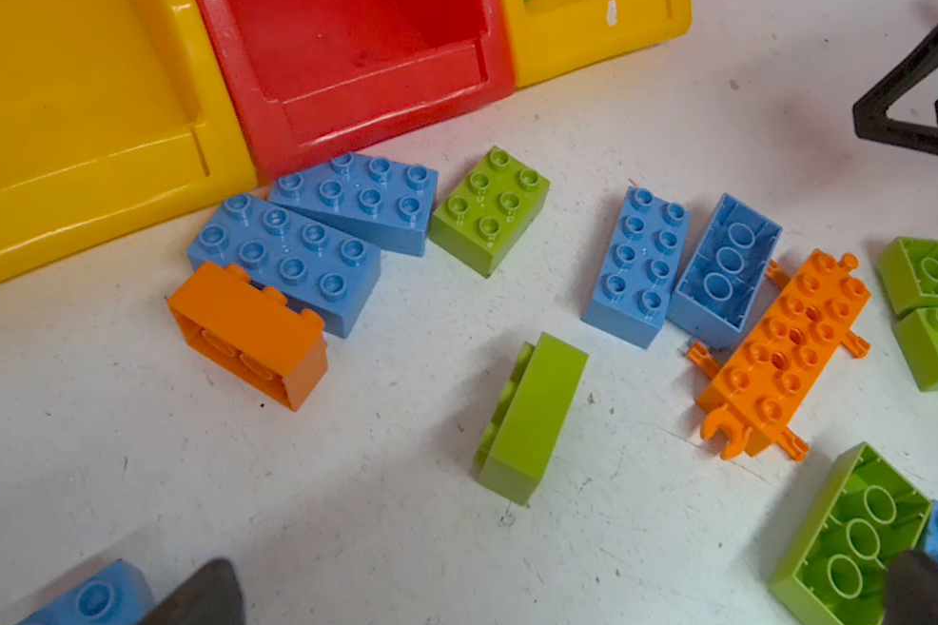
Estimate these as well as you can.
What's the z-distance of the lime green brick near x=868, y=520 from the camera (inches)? about 9.3 inches
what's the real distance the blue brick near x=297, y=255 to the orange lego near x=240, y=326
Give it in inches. about 1.4 inches
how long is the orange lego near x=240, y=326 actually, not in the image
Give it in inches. about 2.2 inches
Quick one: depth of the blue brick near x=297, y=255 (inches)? about 9.5 inches
